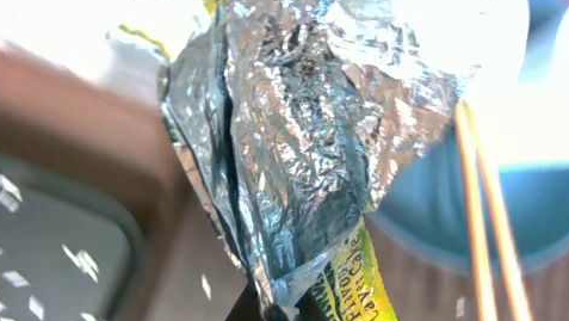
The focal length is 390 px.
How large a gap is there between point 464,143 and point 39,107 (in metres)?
0.233

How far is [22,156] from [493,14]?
9.30 inches

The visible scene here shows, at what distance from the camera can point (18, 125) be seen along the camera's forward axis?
191 mm

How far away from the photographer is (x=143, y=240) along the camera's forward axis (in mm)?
196

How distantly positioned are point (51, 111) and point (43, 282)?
8.5 cm

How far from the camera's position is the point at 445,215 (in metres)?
0.251

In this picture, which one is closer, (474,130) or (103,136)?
(103,136)

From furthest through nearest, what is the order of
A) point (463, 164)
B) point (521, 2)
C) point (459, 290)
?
point (459, 290) > point (463, 164) > point (521, 2)

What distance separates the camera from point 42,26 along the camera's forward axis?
7.79 inches

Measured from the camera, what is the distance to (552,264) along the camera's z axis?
10.77 inches

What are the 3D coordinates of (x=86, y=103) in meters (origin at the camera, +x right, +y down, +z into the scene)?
(-0.106, -0.031, 0.202)

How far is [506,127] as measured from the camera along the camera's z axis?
0.710 feet

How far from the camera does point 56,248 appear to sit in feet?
0.604

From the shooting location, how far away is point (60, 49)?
0.655 ft

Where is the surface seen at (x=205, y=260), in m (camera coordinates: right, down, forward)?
(-0.042, 0.053, 0.204)

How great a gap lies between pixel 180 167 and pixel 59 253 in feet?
0.237

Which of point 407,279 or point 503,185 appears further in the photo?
point 503,185

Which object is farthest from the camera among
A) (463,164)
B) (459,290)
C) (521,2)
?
(459,290)

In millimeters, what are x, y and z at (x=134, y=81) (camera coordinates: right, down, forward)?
(-83, -43, 210)

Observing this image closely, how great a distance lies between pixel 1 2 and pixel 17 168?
0.087 meters

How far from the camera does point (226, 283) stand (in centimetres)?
20.6

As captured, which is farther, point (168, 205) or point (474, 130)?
point (474, 130)
